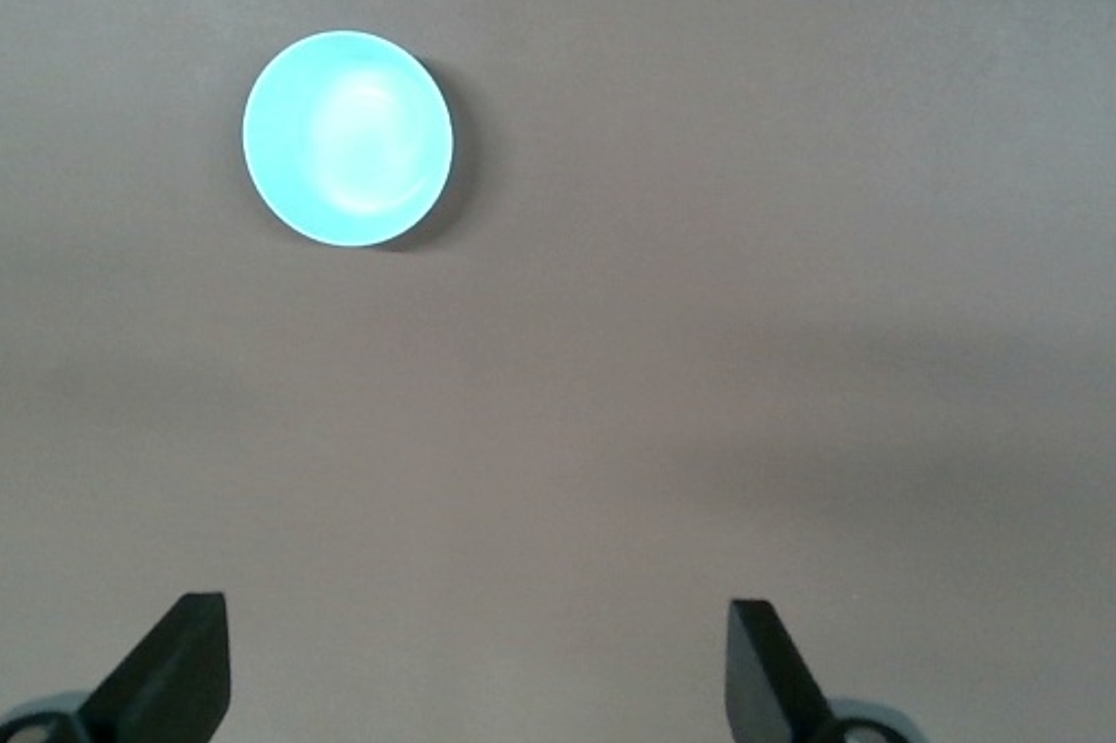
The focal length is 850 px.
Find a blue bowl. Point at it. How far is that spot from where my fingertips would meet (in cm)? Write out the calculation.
Where the fingertips would meet: pixel (486, 617), depth ≈ 16.4 cm
Blue bowl: pixel (349, 134), depth ≈ 51.5 cm
Forward = object depth - fingertip depth = 51.5 - 16.4 = 35.1 cm
Right of the fingertips ≈ -10.6 cm
Down from the fingertips ≈ -16.5 cm
Total distance = √(forward² + right² + down²) = √(35.1² + (-10.6)² + (-16.5)²) = 40.2 cm
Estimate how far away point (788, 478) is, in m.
0.55
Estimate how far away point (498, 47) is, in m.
0.50
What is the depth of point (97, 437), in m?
0.57
